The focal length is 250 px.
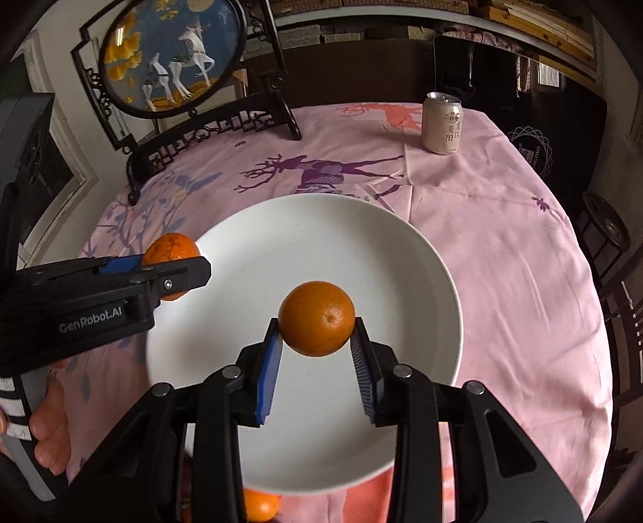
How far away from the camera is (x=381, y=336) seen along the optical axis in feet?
0.579

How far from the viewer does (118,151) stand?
3.079 ft

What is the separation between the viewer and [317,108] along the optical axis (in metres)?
0.505

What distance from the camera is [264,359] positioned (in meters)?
0.083

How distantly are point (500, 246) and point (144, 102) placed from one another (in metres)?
0.618

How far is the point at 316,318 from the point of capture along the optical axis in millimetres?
99

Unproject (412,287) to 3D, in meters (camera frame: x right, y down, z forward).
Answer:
(0.075, 0.019, 0.185)

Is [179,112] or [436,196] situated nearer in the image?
[436,196]

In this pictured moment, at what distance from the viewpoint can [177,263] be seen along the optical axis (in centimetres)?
12.0

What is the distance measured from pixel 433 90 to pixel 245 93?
83.3cm

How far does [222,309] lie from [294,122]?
362 millimetres

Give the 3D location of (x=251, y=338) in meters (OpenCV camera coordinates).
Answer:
(-0.054, 0.062, 0.191)

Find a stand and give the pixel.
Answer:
(173, 56)

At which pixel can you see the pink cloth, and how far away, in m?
[502,262], 0.194 m

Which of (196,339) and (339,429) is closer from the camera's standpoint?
(339,429)

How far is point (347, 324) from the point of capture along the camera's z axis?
0.104 meters

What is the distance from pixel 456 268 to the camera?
202mm

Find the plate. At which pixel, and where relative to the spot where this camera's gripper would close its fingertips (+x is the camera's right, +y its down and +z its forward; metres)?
(305, 241), offset (-0.014, -0.058, 0.110)

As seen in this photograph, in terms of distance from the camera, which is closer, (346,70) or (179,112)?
(179,112)

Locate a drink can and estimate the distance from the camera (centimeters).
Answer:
(442, 122), 27.9 centimeters

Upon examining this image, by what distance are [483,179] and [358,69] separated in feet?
2.815
